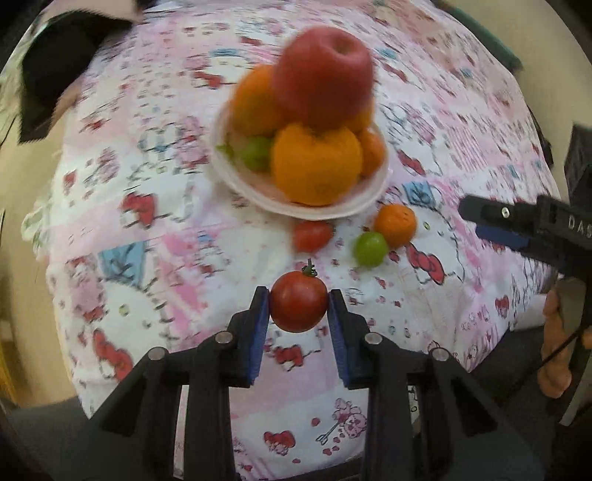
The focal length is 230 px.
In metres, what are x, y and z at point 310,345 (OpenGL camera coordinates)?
(0.011, -0.091, -0.175)

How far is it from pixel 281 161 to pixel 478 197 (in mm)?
153

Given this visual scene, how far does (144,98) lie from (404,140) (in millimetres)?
373

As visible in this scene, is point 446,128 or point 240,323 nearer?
point 240,323

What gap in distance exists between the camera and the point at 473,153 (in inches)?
11.61

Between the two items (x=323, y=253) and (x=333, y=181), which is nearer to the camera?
(x=333, y=181)

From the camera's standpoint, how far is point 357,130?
0.210m

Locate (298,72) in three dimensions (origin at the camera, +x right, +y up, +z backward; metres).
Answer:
(0.000, 0.107, -0.121)

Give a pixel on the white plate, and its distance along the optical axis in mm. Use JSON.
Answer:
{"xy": [307, 211], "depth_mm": 194}

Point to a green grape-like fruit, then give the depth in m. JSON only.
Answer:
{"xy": [370, 249], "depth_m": 0.199}

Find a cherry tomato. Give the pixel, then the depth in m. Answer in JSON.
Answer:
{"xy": [299, 306], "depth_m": 0.108}

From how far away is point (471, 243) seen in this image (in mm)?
242

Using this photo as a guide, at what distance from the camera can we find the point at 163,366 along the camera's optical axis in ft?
0.178

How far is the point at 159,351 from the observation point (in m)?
0.060

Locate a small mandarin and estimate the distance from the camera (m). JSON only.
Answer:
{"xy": [395, 226], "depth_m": 0.201}

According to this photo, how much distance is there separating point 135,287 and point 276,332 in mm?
129

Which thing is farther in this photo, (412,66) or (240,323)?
(412,66)

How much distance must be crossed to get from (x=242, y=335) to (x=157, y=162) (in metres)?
0.212

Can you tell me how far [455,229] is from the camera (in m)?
0.245

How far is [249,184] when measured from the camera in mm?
202

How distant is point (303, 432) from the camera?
14.6cm
